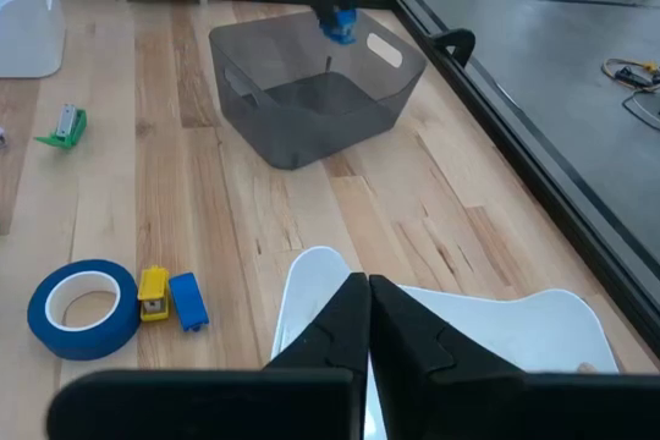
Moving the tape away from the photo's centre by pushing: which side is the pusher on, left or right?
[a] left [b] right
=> [b]
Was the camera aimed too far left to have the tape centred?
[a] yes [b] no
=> [b]
